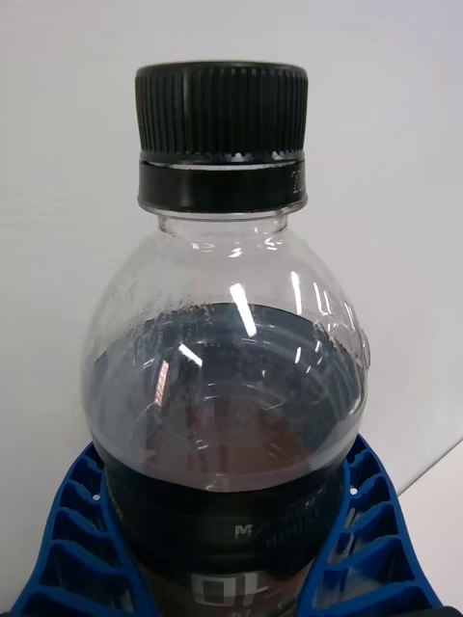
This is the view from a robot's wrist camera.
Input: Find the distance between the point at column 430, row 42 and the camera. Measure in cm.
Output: 24.7 cm
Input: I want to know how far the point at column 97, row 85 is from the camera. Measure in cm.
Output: 15.2 cm
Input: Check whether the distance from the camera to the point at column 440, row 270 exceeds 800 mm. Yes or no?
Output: No
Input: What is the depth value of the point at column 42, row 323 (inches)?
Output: 6.6 in
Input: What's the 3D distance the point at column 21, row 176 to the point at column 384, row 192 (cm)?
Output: 22.8 cm
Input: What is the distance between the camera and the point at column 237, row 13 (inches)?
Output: 6.8 in
